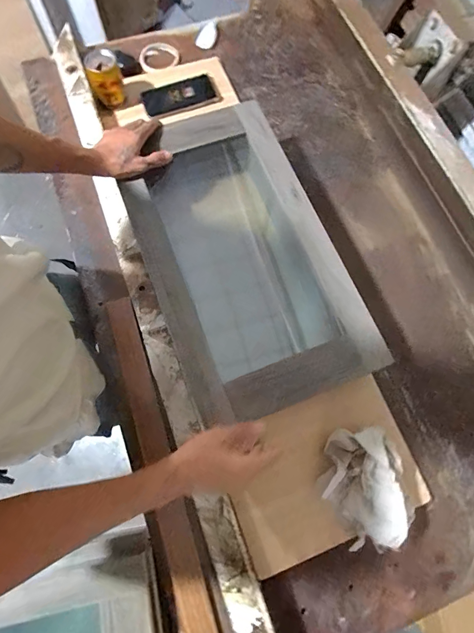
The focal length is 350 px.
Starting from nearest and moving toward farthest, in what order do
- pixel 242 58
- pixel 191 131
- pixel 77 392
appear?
1. pixel 77 392
2. pixel 191 131
3. pixel 242 58

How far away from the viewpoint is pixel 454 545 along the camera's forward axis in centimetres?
55.5

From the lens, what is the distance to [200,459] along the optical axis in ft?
1.343

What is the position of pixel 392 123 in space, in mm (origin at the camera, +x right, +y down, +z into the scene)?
(352, -438, 797)

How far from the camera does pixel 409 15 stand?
110.7 cm

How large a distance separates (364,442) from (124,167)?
0.573m

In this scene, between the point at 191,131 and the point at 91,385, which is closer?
the point at 91,385

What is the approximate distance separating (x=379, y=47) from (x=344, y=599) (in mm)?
1098

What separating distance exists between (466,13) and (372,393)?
0.972 metres

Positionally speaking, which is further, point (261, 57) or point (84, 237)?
point (261, 57)

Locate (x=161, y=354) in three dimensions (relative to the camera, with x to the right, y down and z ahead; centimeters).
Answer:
(-13.4, 6.7, 62.1)

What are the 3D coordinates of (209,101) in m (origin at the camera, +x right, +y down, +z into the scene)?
(-0.062, -0.488, 0.799)

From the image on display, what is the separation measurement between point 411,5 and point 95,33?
120.9 centimetres

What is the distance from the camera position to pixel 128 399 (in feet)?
1.972

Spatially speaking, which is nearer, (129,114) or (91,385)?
(91,385)

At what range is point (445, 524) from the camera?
0.568 metres

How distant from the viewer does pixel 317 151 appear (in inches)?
31.05

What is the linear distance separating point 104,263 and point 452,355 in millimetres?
690

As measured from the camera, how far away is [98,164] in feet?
1.833

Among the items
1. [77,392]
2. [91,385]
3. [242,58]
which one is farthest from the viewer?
[242,58]

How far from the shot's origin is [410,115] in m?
0.784

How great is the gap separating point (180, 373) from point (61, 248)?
0.348m

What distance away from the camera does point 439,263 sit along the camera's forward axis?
70.4cm
